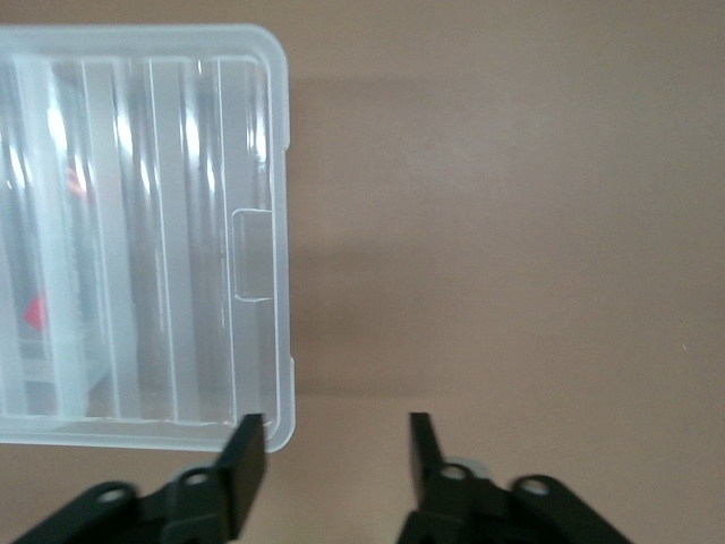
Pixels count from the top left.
**Question:** Can you tell how far point (525, 332) is from the camera?
**Answer:** ~588 millimetres

**Question:** Camera-to-ribbed lid at pixel (147, 227) range? Answer 'missing' if you can't see it.
**Answer:** ~430 millimetres

